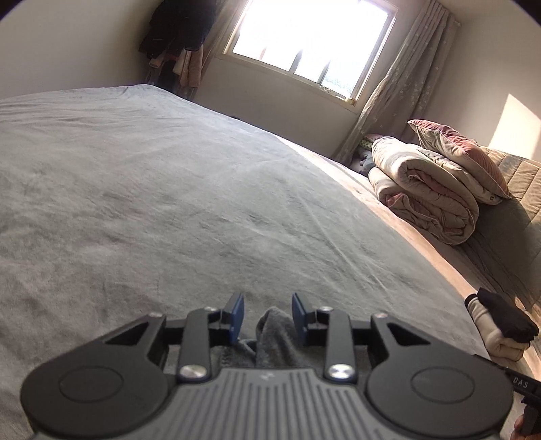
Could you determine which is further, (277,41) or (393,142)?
(277,41)

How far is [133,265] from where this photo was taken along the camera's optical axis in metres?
0.206

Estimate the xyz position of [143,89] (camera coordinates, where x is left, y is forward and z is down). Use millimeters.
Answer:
(665, 1081, -808)

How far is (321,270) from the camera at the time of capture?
0.328m

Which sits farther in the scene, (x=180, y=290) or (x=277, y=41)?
(x=277, y=41)

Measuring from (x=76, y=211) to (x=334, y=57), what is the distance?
102.86 inches

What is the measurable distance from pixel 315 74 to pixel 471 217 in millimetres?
1985

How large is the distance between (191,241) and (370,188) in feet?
3.404

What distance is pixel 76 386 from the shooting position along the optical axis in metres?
0.043

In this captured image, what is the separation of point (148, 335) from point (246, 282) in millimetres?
183

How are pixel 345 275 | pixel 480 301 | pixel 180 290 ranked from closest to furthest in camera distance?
pixel 180 290, pixel 345 275, pixel 480 301

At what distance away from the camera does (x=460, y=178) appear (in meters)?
0.814

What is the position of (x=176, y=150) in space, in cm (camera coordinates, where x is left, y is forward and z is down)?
(19.2, 49.7, -19.0)

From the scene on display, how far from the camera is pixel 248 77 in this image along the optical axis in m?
1.996

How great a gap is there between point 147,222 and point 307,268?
20.3 centimetres

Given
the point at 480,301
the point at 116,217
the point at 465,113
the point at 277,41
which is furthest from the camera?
the point at 277,41

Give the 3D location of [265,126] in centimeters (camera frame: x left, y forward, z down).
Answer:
(0.7, 221.1, -105.2)

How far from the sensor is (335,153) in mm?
2251

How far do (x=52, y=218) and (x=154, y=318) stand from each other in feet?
0.703

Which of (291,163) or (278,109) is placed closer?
(291,163)

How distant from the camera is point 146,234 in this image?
0.249 meters

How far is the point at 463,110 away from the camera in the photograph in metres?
1.356

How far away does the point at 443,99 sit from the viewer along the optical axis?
1.647 m
